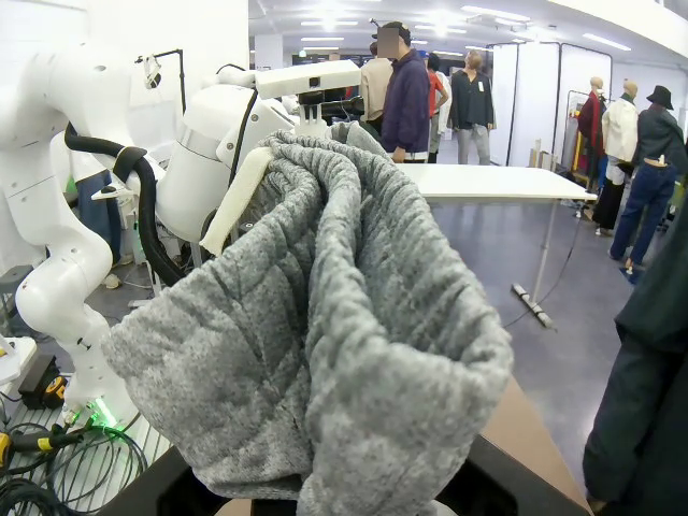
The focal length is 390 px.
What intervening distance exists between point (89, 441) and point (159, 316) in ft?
2.652

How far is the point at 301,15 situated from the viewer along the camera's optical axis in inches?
186.98

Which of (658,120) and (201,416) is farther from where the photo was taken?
(658,120)

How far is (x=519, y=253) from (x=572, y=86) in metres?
2.723

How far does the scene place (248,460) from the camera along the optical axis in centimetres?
7.8

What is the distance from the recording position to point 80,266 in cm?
59.9

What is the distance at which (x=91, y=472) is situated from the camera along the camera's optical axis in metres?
0.584

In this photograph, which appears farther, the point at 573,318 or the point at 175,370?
the point at 573,318

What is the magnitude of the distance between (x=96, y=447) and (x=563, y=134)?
17.228ft

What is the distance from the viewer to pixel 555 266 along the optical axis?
9.414ft

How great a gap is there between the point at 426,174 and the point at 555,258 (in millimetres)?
1700

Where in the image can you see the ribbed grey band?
[345,323]

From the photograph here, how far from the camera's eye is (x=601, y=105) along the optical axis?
3177mm

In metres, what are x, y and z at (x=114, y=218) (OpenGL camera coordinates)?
(-1.841, 0.388, -2.736)

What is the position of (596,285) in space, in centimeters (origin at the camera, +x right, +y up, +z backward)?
(194.6, -14.1, -258.9)

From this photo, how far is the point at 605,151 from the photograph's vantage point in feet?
10.296

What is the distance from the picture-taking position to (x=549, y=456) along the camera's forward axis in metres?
0.494

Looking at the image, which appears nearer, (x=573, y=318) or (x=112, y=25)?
(x=573, y=318)
